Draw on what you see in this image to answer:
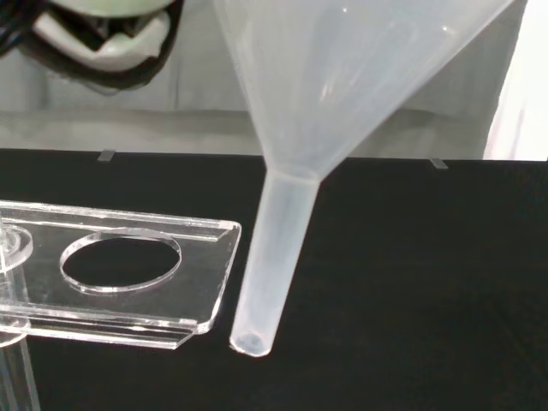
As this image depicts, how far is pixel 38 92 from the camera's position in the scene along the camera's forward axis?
100.9 cm

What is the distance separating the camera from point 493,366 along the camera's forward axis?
43.2 cm

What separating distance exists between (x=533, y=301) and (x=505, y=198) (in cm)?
25.0

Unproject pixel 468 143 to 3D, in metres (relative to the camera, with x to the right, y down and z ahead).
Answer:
(0.401, -0.132, 1.099)

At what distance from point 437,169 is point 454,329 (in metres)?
0.392

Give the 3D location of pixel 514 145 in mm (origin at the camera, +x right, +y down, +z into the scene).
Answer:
(493, -126, 1095)

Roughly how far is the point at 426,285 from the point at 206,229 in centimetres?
35.9

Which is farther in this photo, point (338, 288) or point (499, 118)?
point (499, 118)

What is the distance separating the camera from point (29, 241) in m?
0.217

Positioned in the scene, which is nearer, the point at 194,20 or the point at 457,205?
the point at 457,205

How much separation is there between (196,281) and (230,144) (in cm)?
86.8

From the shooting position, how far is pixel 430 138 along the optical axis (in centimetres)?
110.5

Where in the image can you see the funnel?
(342, 86)

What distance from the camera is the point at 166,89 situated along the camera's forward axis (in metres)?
1.004

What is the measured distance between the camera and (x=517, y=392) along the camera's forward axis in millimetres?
408

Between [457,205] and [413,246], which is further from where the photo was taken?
[457,205]

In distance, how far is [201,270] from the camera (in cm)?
20.5

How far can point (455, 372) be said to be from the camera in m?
0.425
